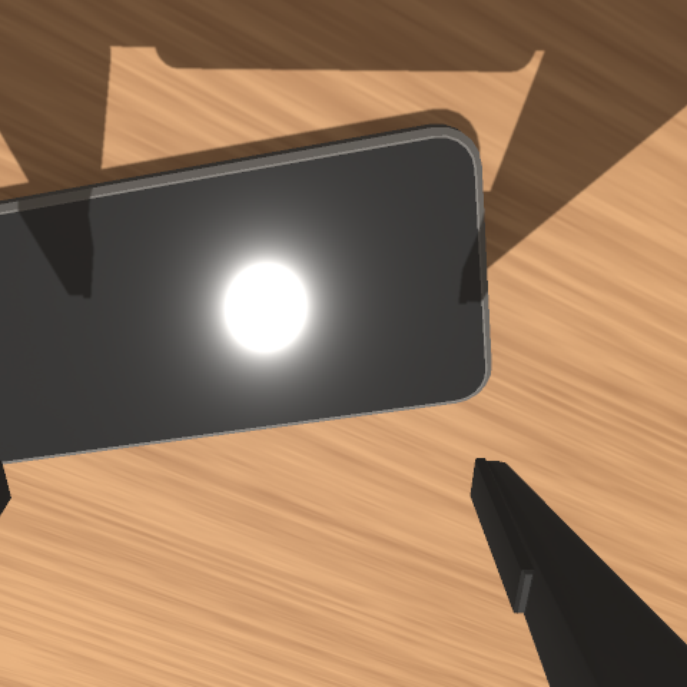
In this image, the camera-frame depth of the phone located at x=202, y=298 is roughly 153 mm.
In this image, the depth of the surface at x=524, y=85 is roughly 138 mm.
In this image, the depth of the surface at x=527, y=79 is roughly 138 mm.
